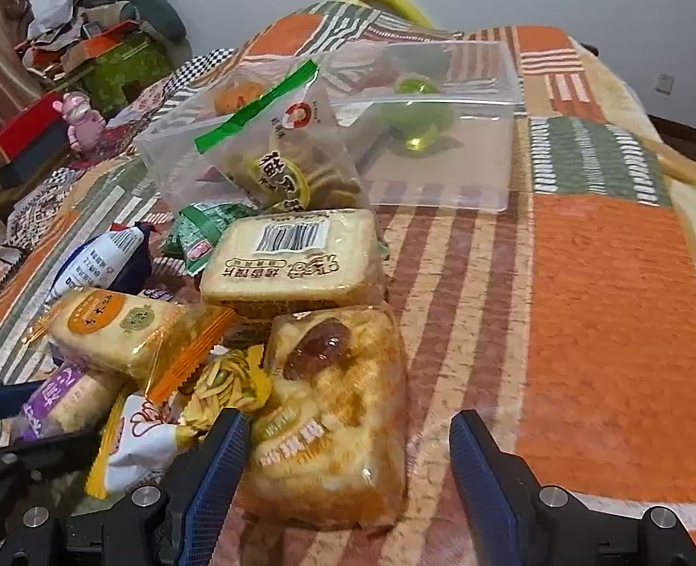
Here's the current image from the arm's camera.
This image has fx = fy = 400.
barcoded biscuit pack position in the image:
(294, 265)
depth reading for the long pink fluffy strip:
no long pink fluffy strip in view
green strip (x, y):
(259, 108)
